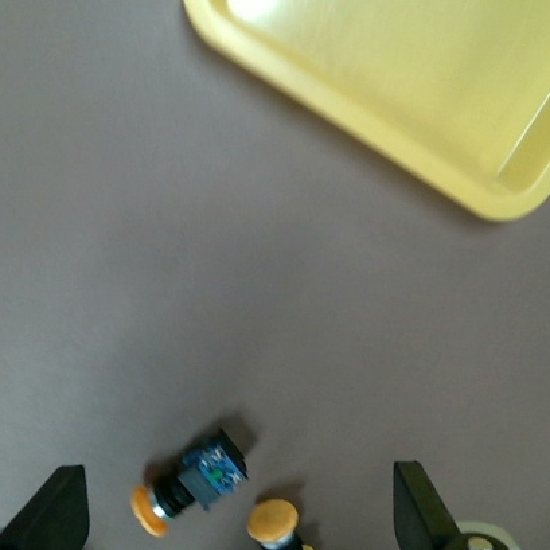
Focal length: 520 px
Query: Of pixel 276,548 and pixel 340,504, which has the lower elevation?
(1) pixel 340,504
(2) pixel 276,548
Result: 1
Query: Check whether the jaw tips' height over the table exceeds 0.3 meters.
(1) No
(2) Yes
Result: 1
